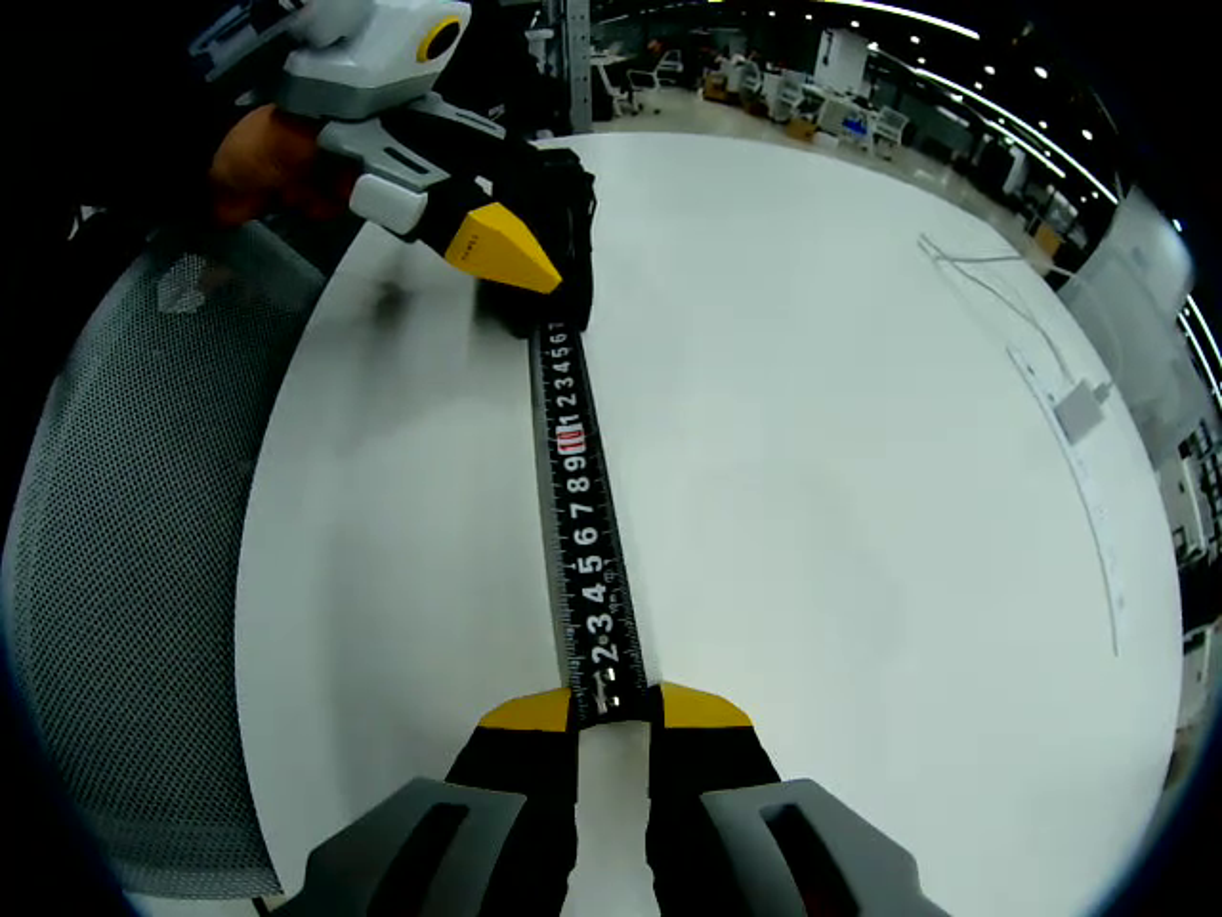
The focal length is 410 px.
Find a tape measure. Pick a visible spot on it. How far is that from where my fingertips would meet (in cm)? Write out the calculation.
Where the fingertips would meet: at (629, 670), depth ~ 12.5 cm
Tape measure: at (592, 600), depth ~ 12.0 cm
Forward = object depth - fingertip depth = 12.0 - 12.5 = -0.5 cm
Right of the fingertips ~ -1.1 cm
Down from the fingertips ~ -2.7 cm
Total distance = sqrt(forward**2 + right**2 + down**2) = sqrt((-0.5)**2 + (-1.1)**2 + (-2.7)**2) = 3.0 cm
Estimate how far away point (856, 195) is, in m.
0.275
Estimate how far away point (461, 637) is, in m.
0.127
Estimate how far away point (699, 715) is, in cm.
8.2
